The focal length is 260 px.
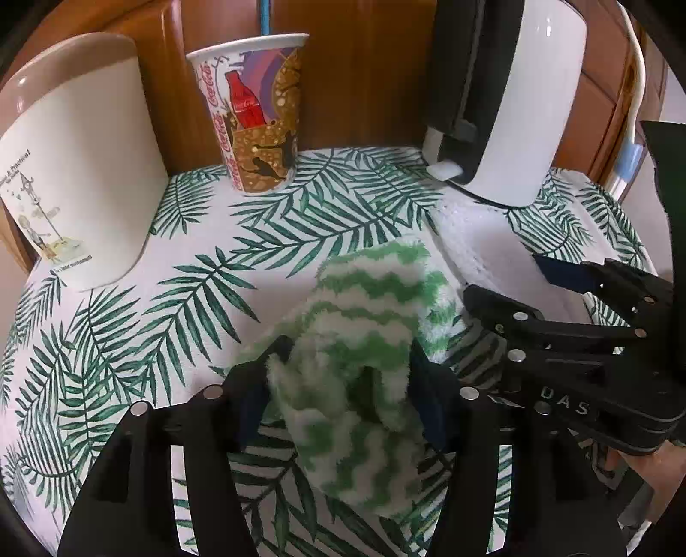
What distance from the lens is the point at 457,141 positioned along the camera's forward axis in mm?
185

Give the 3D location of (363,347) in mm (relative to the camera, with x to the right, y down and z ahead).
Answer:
(9, 26, 98)

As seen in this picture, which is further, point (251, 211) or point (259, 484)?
point (251, 211)

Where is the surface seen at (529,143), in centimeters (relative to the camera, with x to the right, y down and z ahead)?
(15.9, -11.4, 15.7)

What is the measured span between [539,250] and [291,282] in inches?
8.03

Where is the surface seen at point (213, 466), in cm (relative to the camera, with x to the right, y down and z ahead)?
(-3.0, 4.5, 4.6)

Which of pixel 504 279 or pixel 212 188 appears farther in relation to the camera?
pixel 212 188

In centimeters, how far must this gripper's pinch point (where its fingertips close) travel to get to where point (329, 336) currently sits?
3.0

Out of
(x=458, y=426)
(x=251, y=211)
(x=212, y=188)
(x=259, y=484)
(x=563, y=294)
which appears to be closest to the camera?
(x=458, y=426)

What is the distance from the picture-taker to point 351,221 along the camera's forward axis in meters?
0.187

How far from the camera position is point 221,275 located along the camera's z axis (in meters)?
0.154

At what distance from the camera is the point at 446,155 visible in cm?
20.4

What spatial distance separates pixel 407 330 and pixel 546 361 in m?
0.058

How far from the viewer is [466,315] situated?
14.2 centimetres

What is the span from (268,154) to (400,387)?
0.176 metres

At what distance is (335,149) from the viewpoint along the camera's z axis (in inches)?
10.20

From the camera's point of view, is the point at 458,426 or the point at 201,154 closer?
the point at 458,426

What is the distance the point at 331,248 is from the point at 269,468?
13.1 cm

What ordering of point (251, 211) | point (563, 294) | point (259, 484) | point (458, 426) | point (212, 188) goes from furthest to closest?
point (212, 188) → point (251, 211) → point (563, 294) → point (259, 484) → point (458, 426)

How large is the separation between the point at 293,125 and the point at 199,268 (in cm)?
12.5

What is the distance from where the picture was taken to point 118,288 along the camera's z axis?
144 mm

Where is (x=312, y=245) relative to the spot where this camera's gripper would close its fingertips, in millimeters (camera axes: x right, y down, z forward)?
(-18, -57, 41)

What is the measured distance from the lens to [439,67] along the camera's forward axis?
12.0 centimetres

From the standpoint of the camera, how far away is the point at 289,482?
88 mm

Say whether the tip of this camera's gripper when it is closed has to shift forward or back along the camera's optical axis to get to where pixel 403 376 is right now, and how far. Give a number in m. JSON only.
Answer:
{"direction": "back", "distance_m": 0.040}

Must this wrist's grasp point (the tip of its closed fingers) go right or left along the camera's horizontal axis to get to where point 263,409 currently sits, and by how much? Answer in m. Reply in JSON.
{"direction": "left", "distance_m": 0.028}

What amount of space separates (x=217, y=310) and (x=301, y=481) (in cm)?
10.2
